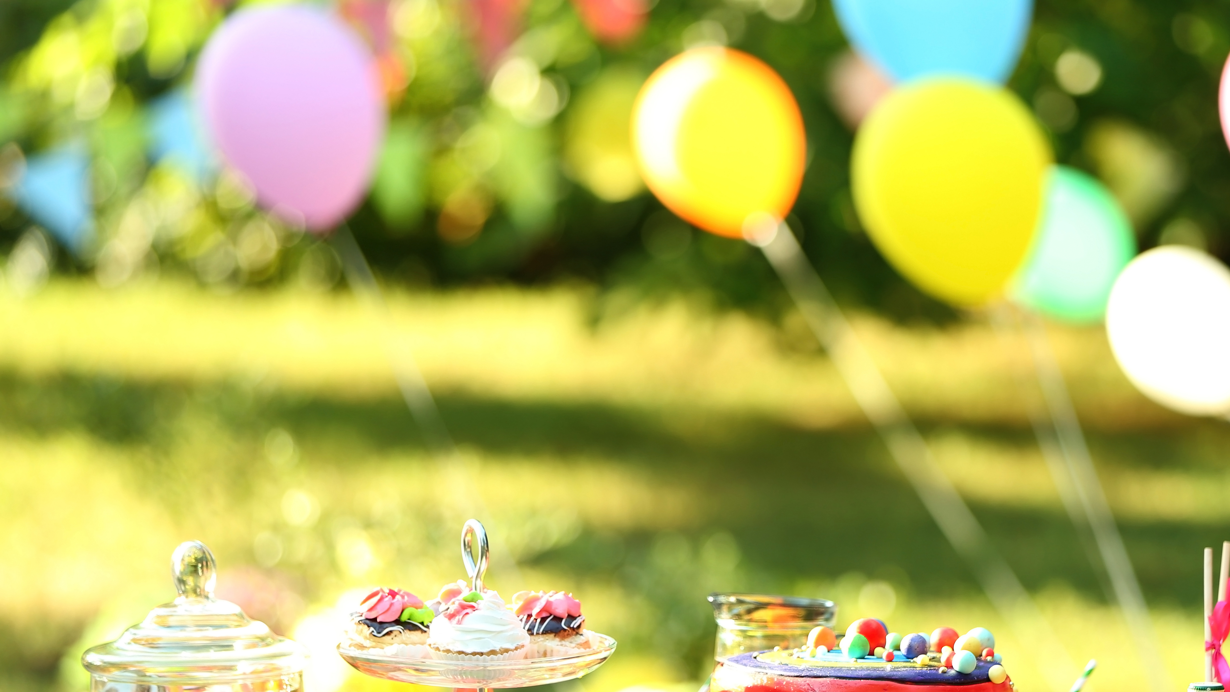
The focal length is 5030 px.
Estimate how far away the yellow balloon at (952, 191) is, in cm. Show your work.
Edges: (950, 76), (952, 302)
Physical span ≈ 22.0 cm
Span in pixels = √((952 − 950)² + (302 − 76)²) = 226 px
Depth = focal length × physical span / span in pixels = 5030 × 22.0 / 226 = 489.6 cm
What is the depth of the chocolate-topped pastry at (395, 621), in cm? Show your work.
Edges: (350, 616), (434, 616)
Physical span ≈ 6.0 cm
Span in pixels = 434 − 350 = 84 px
Depth = focal length × physical span / span in pixels = 5030 × 6.0 / 84 = 359.3 cm
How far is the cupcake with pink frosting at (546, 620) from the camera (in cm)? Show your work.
Edges: (517, 618), (585, 618)
Physical span ≈ 4.8 cm
Span in pixels = 585 − 517 = 68 px
Depth = focal length × physical span / span in pixels = 5030 × 4.8 / 68 = 355.1 cm
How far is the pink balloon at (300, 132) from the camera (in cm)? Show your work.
Edges: (306, 5), (306, 228)
Physical span ≈ 24.7 cm
Span in pixels = 228 − 5 = 223 px
Depth = focal length × physical span / span in pixels = 5030 × 24.7 / 223 = 557.1 cm
